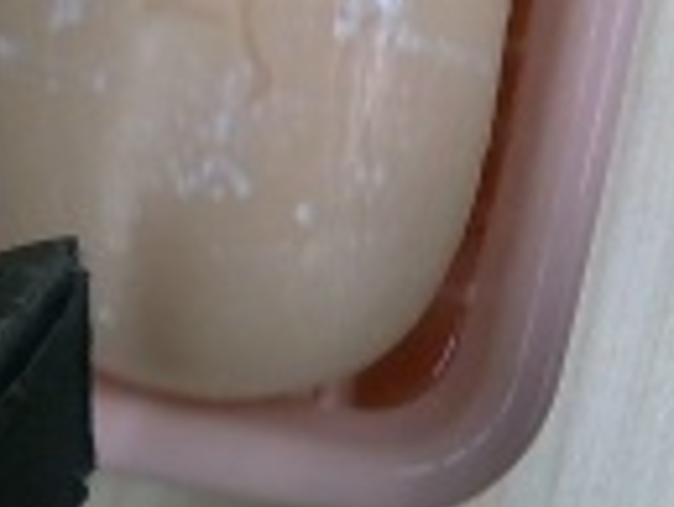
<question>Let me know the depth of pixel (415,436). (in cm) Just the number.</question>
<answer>12.9</answer>
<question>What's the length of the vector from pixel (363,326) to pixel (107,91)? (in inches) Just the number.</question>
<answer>1.4</answer>
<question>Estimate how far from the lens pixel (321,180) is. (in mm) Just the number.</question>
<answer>112</answer>
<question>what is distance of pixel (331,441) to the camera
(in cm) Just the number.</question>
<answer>12.8</answer>
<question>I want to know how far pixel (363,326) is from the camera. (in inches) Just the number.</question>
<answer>4.7</answer>
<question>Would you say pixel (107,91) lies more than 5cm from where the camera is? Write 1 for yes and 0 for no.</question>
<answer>1</answer>
